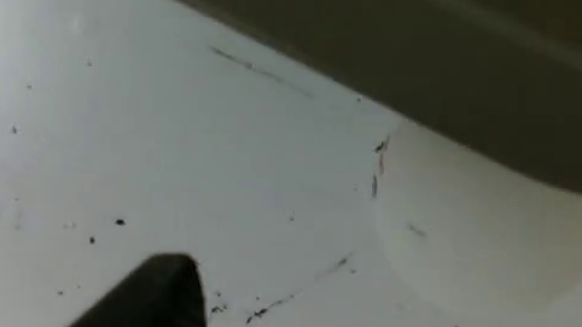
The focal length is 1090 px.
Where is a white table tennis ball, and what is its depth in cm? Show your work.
Pixel: (492, 237)
Endpoints: (376, 195), (580, 277)
Size in pixels = √((580 - 376)² + (277 - 195)²) = 220 px
True size ≈ 4.2 cm
Distance from the camera = focal length · true size / size in pixels = 1090 · 4.2 / 220 = 20.8 cm
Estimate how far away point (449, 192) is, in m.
0.210
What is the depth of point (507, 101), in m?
0.115
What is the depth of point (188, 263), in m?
0.113
